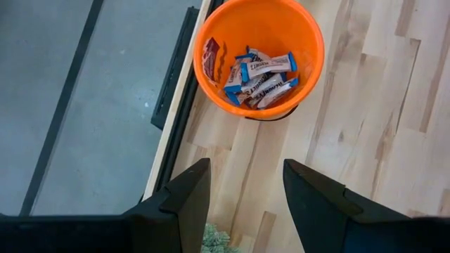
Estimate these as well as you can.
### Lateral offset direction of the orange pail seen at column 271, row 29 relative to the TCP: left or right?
right

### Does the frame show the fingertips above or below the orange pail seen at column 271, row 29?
below

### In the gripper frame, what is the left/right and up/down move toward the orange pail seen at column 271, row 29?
right: 2.3 inches; up: 3.1 inches

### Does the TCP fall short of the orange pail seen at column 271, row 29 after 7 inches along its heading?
yes

